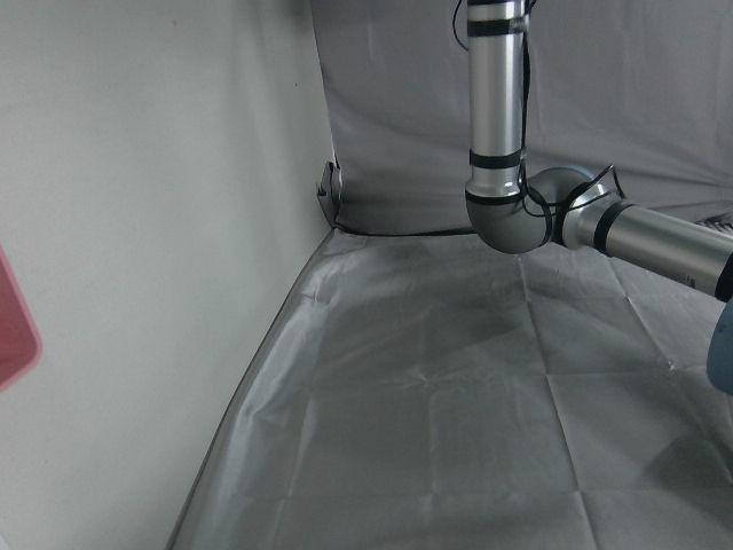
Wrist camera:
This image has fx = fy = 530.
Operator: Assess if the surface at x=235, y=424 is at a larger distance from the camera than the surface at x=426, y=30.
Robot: Nope
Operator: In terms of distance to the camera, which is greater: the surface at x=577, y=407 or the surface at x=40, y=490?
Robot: The surface at x=577, y=407
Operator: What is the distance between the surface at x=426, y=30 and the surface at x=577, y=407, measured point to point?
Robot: About 85.8 centimeters
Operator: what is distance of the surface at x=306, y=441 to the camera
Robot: About 70.6 centimeters
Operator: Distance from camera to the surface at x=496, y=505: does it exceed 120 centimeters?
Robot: Nope
